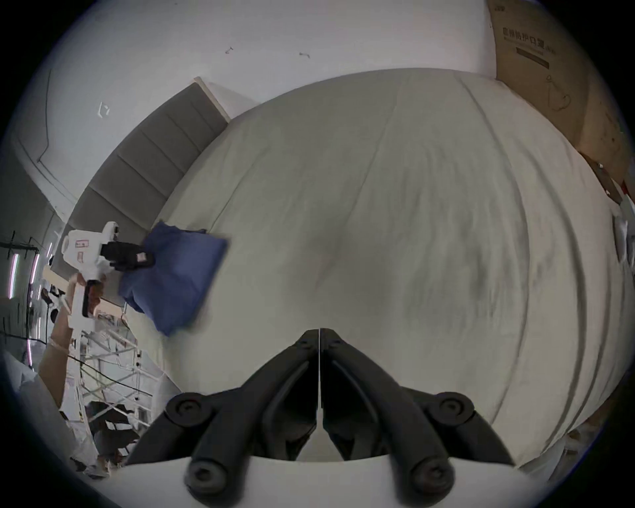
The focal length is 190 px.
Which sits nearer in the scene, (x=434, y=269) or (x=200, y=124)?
(x=434, y=269)

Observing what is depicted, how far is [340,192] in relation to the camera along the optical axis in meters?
0.245

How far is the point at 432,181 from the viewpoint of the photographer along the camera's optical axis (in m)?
0.201

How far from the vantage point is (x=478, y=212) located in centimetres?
16.1

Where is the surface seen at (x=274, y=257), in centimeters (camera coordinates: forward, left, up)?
(23.7, 5.6, -0.3)

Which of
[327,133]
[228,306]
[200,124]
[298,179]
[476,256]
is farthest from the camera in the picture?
[200,124]

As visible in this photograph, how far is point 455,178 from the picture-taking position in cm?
19.0

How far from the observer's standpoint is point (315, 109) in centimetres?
43.8

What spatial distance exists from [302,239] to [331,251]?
45 millimetres

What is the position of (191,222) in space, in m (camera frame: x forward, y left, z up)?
(0.380, 0.301, 0.076)

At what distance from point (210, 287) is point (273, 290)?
124 millimetres

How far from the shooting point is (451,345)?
124mm

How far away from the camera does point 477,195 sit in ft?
0.554

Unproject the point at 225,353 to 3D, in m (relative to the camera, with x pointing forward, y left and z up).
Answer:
(0.201, 0.119, -0.127)

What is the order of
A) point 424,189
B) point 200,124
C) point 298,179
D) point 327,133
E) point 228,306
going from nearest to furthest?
point 424,189 → point 228,306 → point 298,179 → point 327,133 → point 200,124

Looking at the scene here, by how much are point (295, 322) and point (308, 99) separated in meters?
0.710

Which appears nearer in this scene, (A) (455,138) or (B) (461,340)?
(B) (461,340)

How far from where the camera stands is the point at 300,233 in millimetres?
238

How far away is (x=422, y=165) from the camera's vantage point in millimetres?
218

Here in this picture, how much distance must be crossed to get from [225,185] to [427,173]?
0.408 meters

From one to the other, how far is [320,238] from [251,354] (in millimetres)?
160

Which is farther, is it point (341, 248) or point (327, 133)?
point (327, 133)

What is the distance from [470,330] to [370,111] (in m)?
0.448
